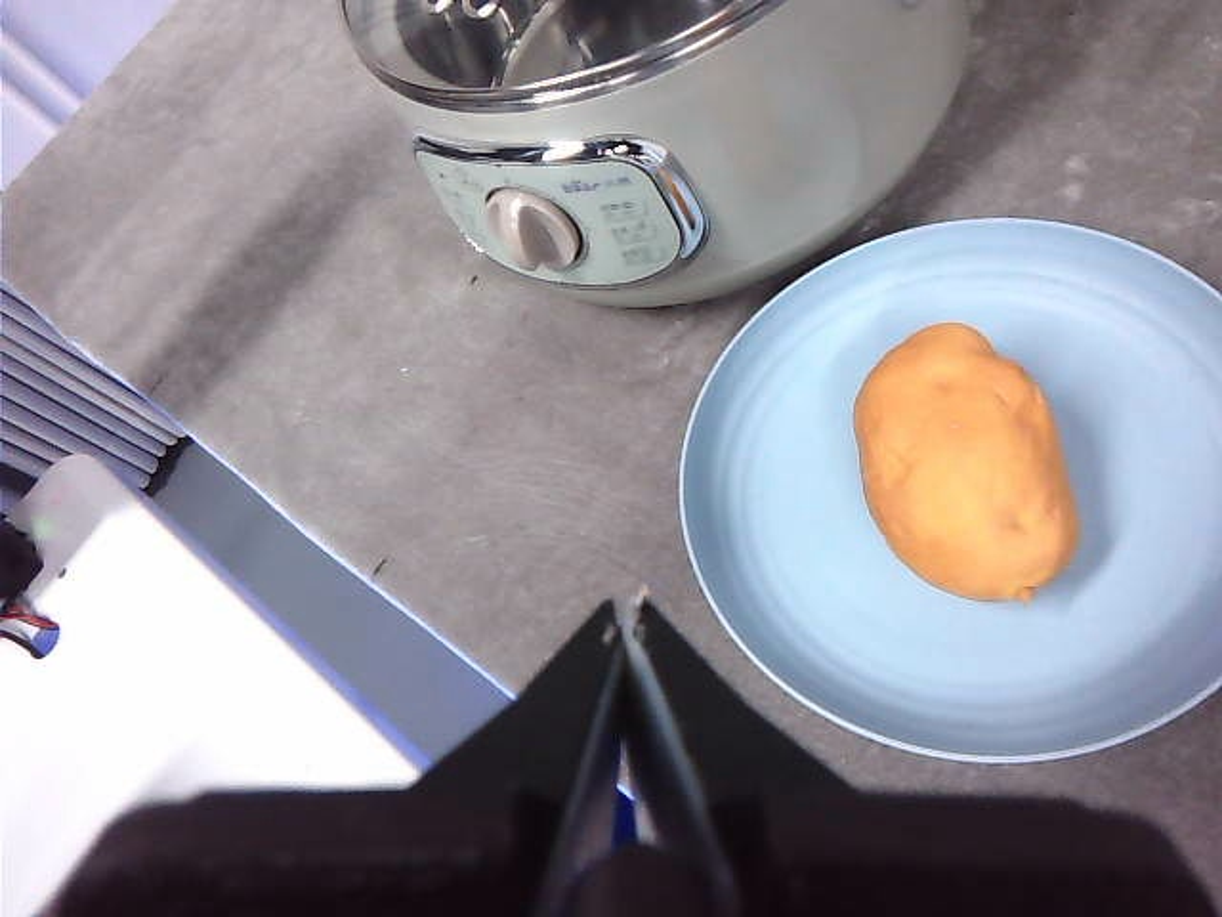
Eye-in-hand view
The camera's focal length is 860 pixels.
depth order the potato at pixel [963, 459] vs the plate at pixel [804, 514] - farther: The plate.
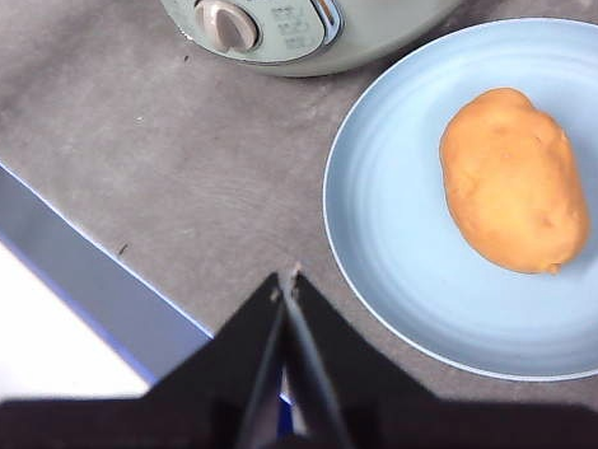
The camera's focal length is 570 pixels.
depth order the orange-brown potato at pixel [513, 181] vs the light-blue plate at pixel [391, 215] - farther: The light-blue plate.
